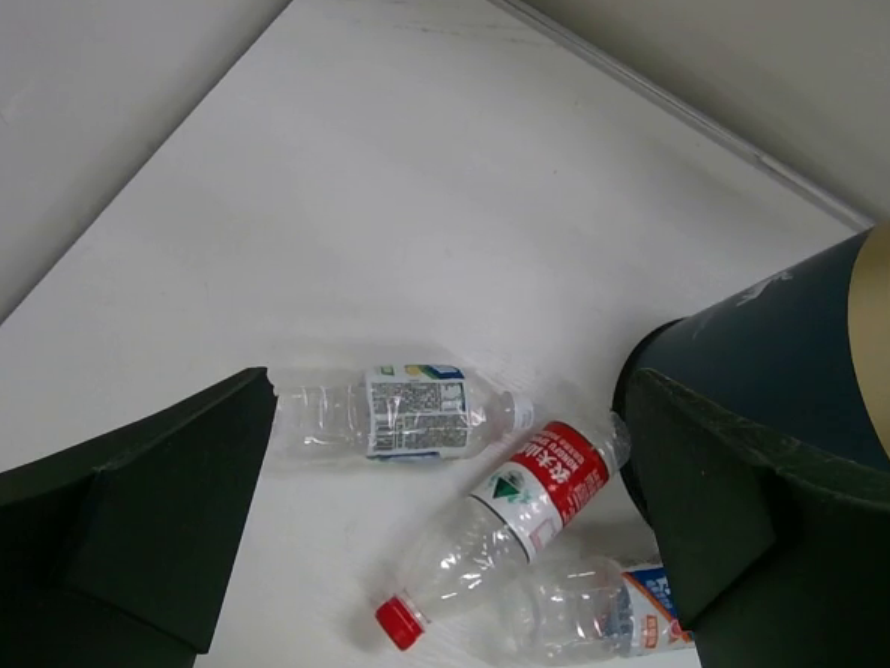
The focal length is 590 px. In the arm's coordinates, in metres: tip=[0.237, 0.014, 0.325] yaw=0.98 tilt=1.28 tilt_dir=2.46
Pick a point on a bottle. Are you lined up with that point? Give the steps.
Bottle: at (494, 532)
Spot straight below the gripper: (340, 489)
Gap right in the image ≈ 0.104 m
Gap up in the image ≈ -0.030 m
Image right, in the arm's axes = (cos(yaw), sin(yaw)) = (cos(0.98), sin(0.98)) = (0.557, 0.830)
Image up, in the arm's axes = (-sin(yaw), cos(yaw)) = (-0.830, 0.557)
Move = gap right × image right + gap up × image up = 0.104 × (0.557, 0.830) + (-0.030) × (-0.830, 0.557) = (0.083, 0.070) m
New position = tip + move = (0.237, 0.014) + (0.083, 0.070) = (0.320, 0.084) m
Distance to move = √(0.083² + 0.070²) = 0.109 m
Lined up (within 0.02 m)? 0.109 ≥ 0.02, so no
